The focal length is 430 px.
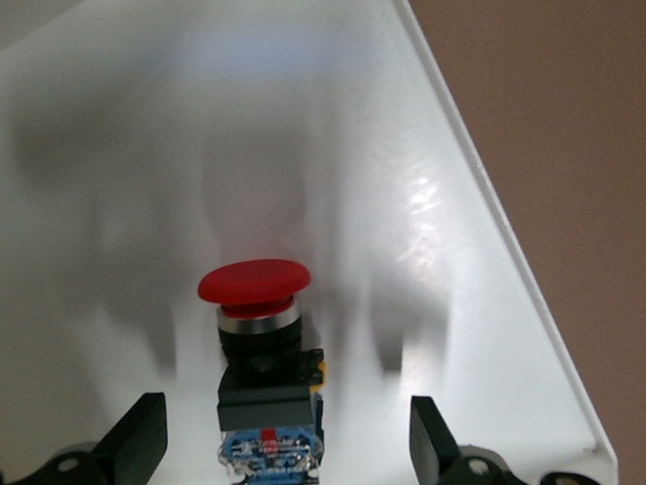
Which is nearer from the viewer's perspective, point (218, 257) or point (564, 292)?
point (218, 257)

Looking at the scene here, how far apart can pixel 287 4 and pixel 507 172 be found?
198 millimetres

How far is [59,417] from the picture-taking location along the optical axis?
18.3cm

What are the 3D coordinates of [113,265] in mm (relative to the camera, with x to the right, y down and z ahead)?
(-85, 9, 171)

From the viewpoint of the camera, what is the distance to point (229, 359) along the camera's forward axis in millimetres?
150

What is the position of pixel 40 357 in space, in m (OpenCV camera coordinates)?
(-0.121, 0.049, 0.179)

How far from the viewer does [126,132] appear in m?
0.162

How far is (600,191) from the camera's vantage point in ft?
0.947

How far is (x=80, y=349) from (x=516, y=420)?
18.6 cm

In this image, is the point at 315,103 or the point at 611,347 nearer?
the point at 315,103

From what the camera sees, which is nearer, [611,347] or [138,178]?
[138,178]

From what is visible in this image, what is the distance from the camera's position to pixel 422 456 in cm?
12.9

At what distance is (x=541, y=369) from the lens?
172 millimetres

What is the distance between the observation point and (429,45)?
0.914 feet

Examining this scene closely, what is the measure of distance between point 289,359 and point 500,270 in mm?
88

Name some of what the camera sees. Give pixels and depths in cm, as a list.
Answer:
- button (261, 360): 14.5 cm

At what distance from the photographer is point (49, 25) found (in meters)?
0.157

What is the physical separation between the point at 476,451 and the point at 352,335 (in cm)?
6.1
